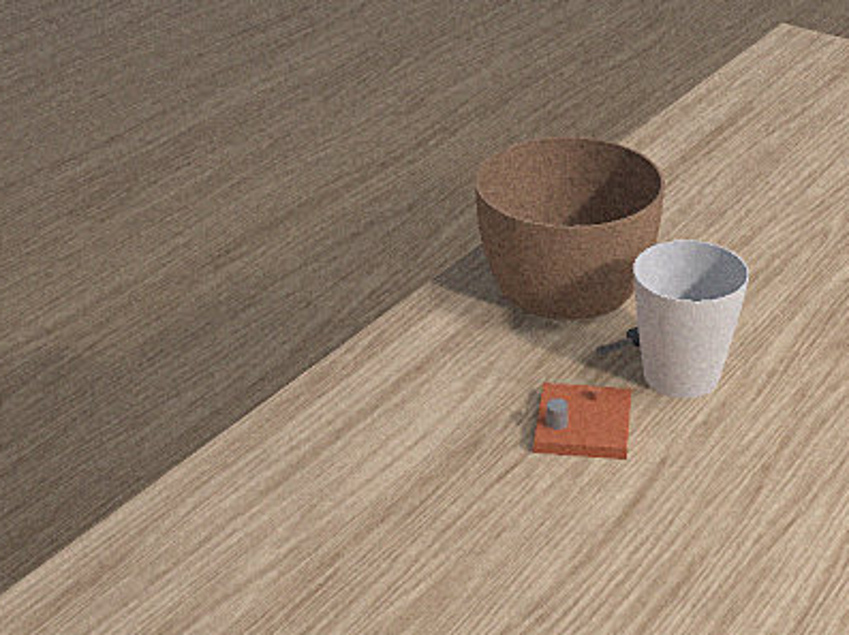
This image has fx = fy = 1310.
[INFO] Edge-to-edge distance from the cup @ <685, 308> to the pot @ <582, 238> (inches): 1.5 inches
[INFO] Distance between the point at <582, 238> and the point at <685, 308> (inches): 4.6 inches
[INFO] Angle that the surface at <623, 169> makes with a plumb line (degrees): 2 degrees
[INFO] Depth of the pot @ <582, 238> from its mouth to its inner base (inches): 3.5 inches
